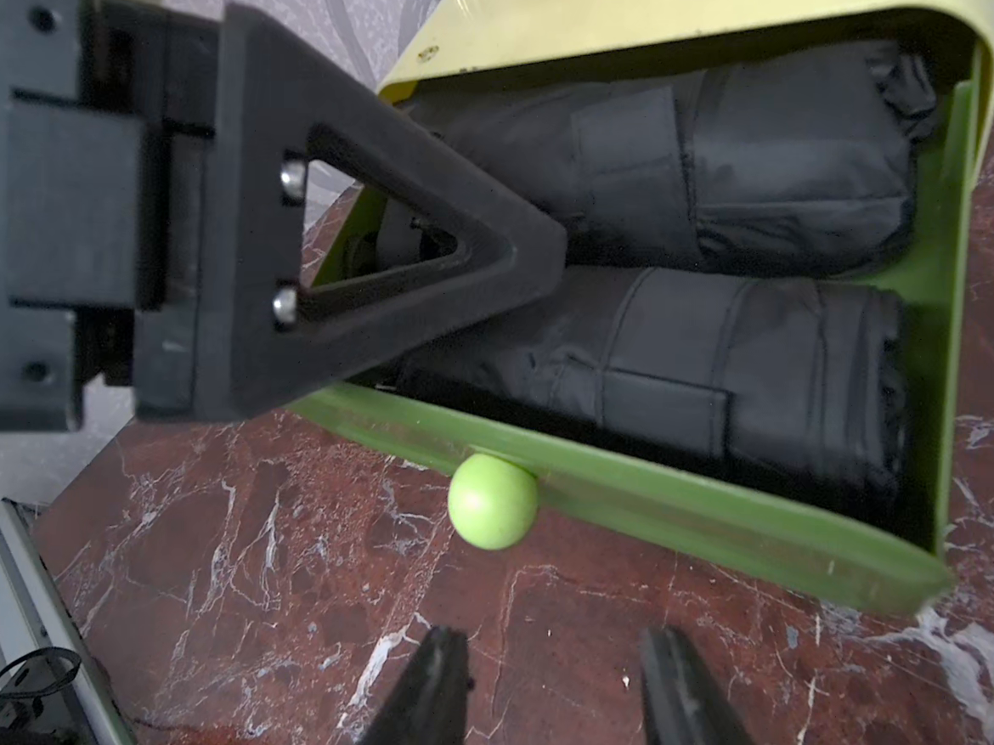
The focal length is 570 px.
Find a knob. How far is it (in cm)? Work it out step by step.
Location: (492, 502)
Edge pixels: (450, 482), (532, 524)
Size in the image = √((532 − 450)² + (524 − 482)²) = 92 px
Physical size ≈ 2.3 cm
Depth = focal length × physical size ÷ size in the image = 570 × 2.3 ÷ 92 = 14.2 cm
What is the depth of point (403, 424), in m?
0.158
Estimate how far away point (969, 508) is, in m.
0.260
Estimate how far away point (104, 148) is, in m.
0.082
